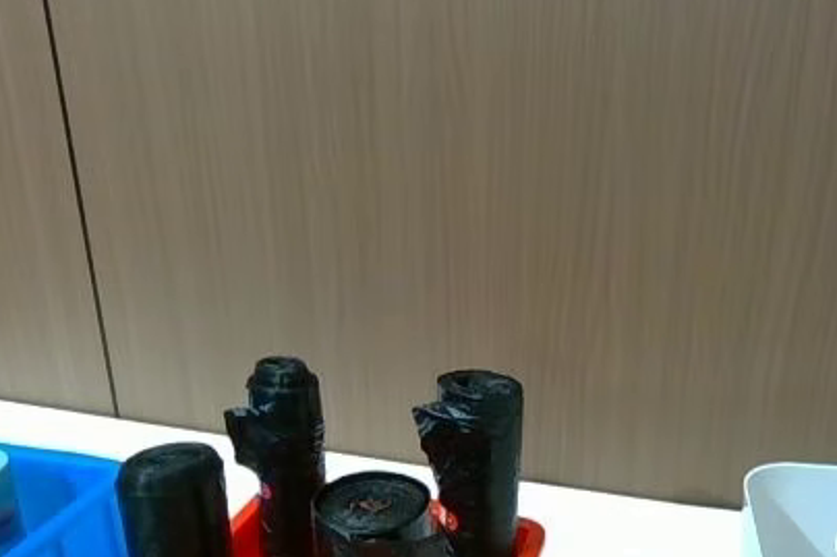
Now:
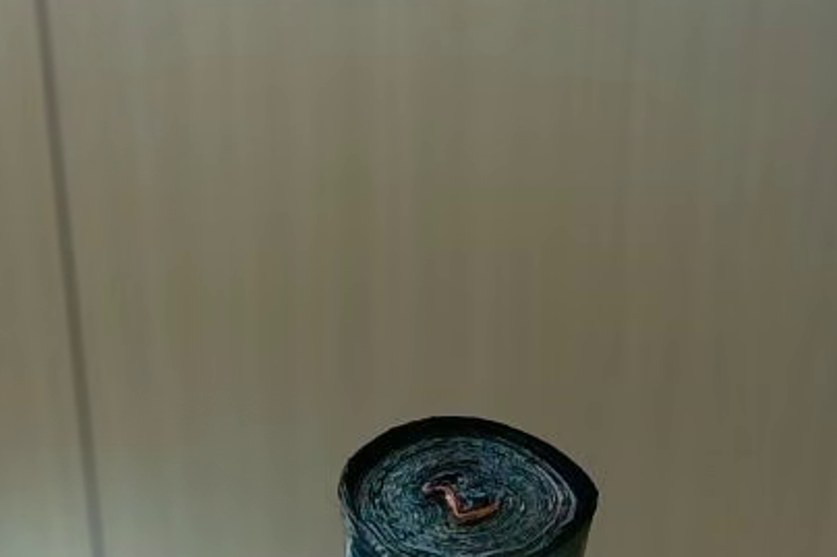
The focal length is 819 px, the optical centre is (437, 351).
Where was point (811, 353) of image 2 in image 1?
[769, 75]
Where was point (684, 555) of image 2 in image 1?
[663, 269]
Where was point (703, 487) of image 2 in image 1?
[679, 206]
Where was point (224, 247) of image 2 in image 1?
[227, 30]
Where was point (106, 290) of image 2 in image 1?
[102, 87]
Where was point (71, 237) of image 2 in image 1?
[60, 35]
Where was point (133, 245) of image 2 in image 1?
[130, 37]
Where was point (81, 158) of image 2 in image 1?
out of view
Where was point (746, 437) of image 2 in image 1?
[715, 157]
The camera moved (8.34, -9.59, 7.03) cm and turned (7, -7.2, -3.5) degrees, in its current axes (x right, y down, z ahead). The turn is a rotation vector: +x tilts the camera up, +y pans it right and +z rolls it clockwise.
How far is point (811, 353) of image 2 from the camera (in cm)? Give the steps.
In image 1: (769, 75)
Lens distortion: small
Without the rotation = (769, 75) rotated by (-7, 7.2, 3.5) degrees = (897, 193)
Shift in y = 193 - 353 = -160 px
Pixels from centre = 193 - 351 = -158 px
Depth = (focal length * move down - pixels from centre * move ahead) / shift = (819 * (-9.59) - (-158) * 7.03) / (-160) = (-7854.21 - (-1110.74)) / (-160) = -6743.47 / (-160) = 42.1 cm
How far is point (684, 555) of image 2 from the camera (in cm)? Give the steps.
In image 1: (663, 269)
Lens distortion: small
Without the rotation = (663, 269) rotated by (-7, 7.2, 3.5) degrees = (779, 386)
Shift in y = 386 - 555 = -169 px
Pixels from centre = 386 - 351 = 35 px
Depth = (focal length * move down - pixels from centre * move ahead) / shift = (819 * (-9.59) - 35 * 7.03) / (-169) = (-7854.21 - 246.05) / (-169) = -8100.26 / (-169) = 47.9 cm
